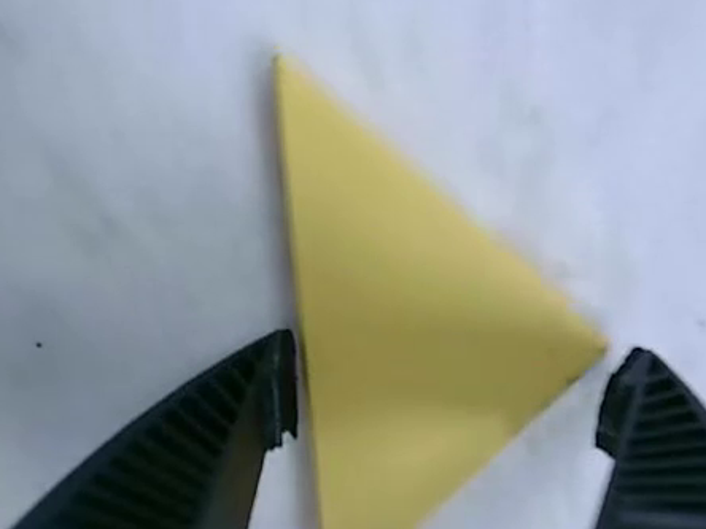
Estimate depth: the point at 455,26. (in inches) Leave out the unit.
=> 4.6
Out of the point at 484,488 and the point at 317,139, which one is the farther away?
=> point at 484,488
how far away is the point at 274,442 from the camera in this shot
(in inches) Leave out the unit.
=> 4.7
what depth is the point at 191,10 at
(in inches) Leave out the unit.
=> 4.6
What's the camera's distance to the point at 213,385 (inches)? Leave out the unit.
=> 4.4
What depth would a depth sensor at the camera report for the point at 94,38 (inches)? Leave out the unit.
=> 4.6
